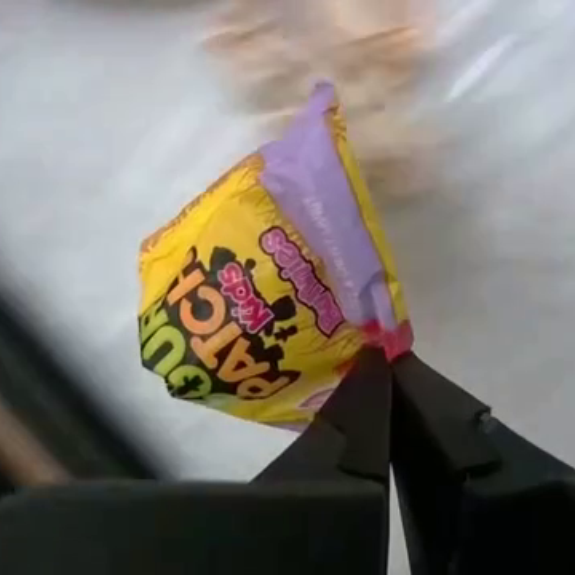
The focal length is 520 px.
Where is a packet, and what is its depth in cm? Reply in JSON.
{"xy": [272, 288], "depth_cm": 10.4}
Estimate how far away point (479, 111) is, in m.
0.15
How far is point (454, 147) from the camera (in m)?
0.15
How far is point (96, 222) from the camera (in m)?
0.17
